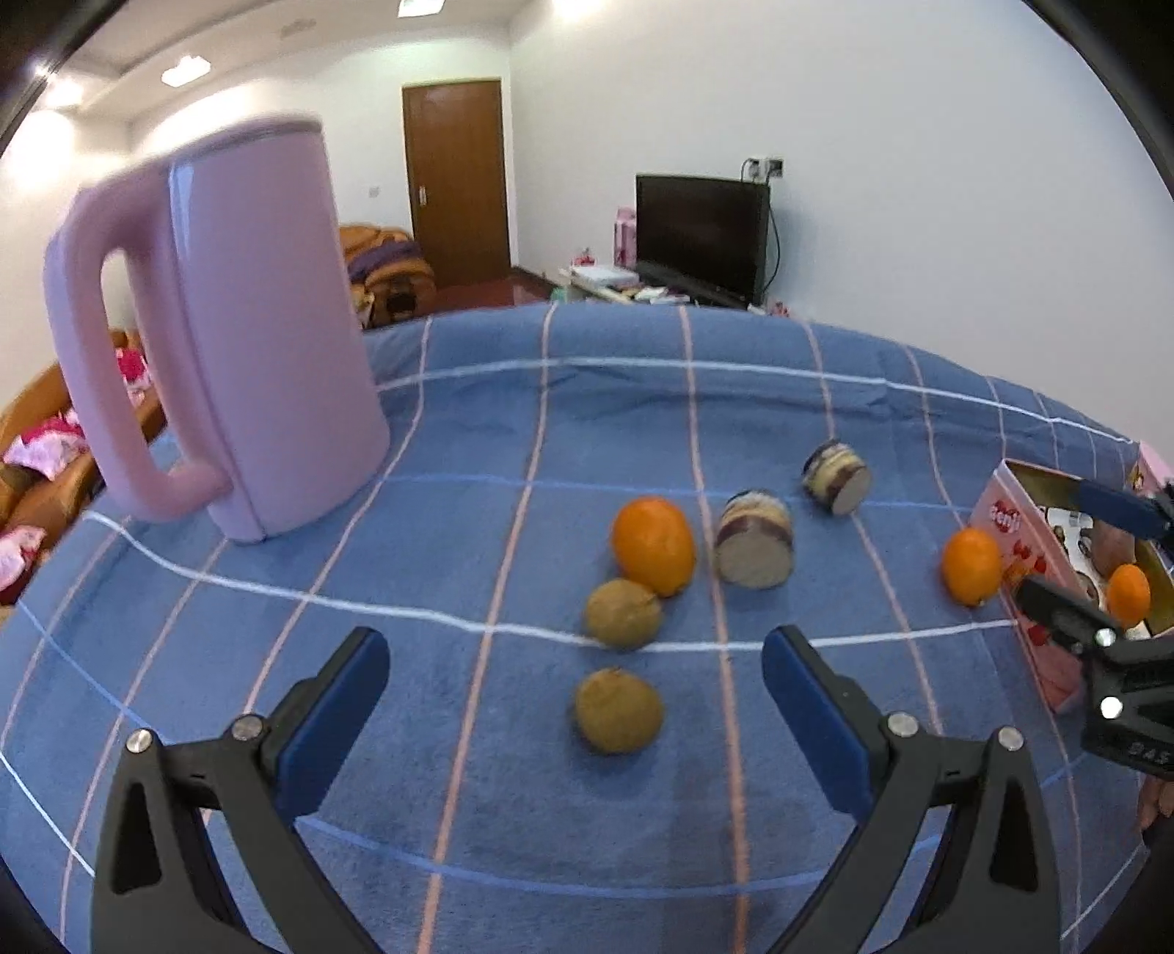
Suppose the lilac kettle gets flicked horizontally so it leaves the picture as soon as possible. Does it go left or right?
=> Left
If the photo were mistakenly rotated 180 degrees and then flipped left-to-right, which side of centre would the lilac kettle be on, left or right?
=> Left
